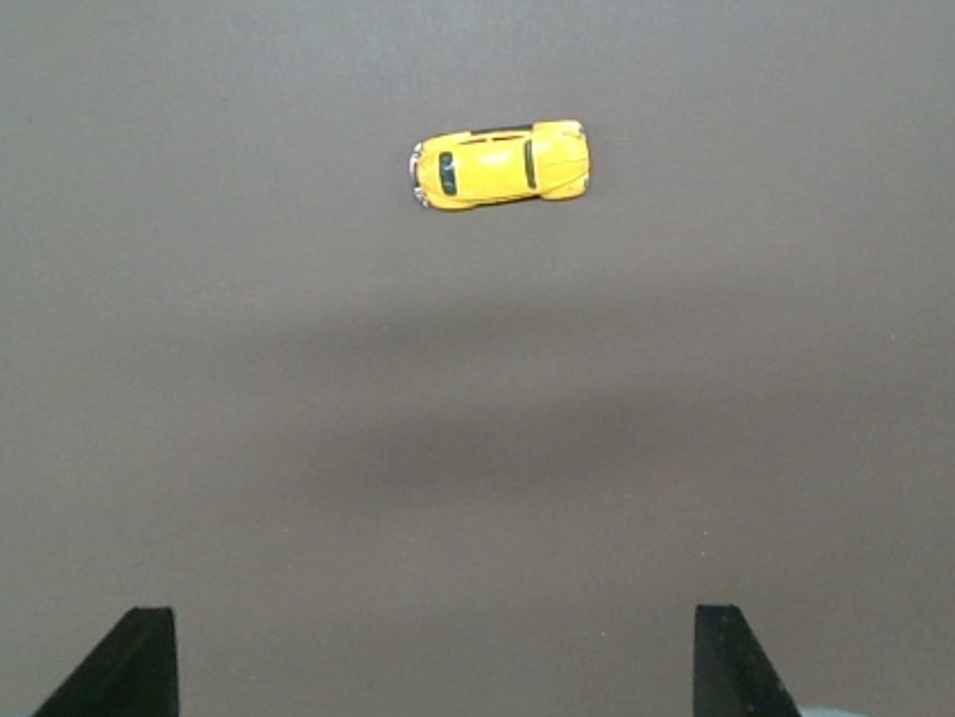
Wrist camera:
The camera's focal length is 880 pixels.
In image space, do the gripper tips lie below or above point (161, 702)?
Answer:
above
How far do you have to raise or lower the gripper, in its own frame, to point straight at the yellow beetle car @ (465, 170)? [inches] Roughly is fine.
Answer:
4 up
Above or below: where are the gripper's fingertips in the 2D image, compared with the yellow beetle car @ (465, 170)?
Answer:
below
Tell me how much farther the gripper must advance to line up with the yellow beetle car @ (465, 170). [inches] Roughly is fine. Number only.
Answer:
15
